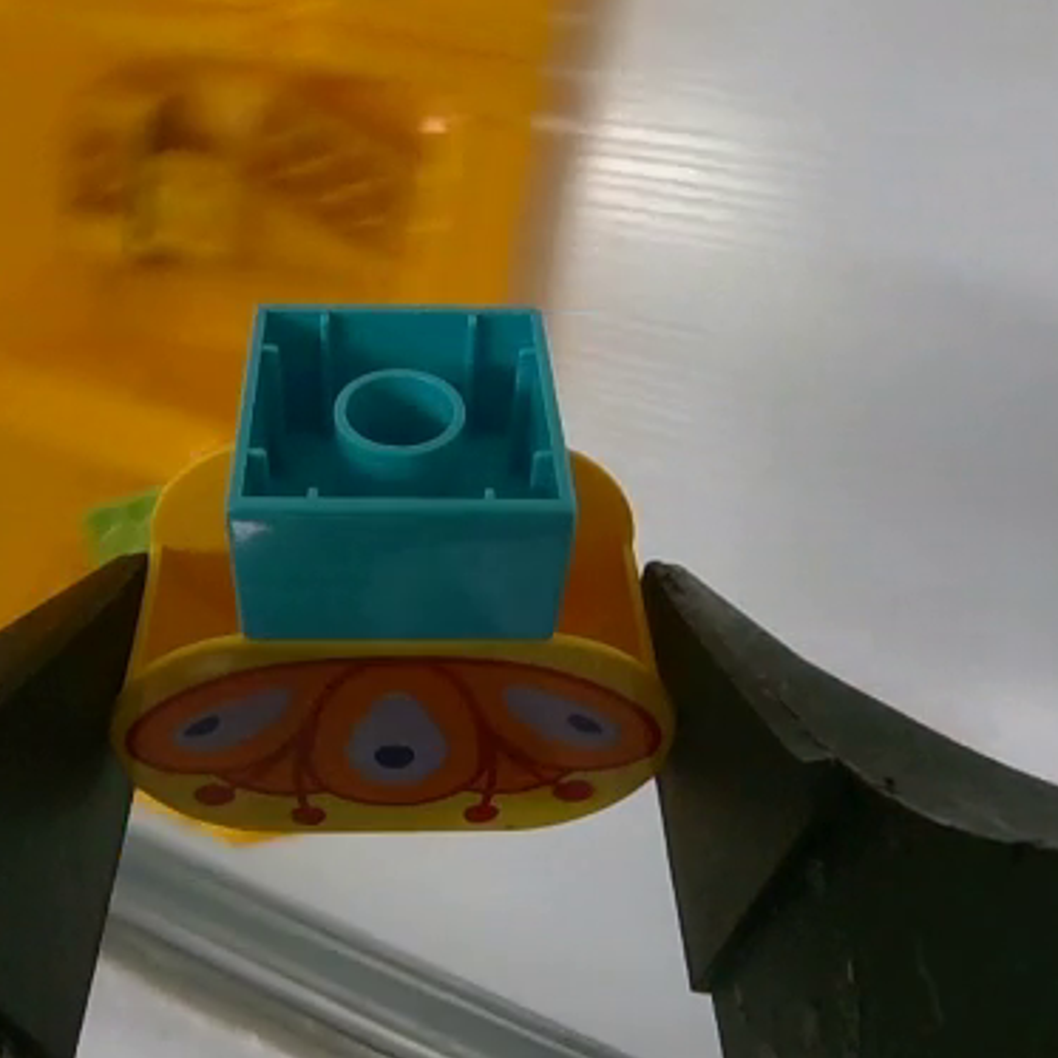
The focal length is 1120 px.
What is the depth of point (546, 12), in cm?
30.3
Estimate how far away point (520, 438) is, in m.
0.114
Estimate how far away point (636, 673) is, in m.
0.116
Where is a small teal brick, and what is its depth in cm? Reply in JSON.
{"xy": [401, 492], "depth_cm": 10.7}
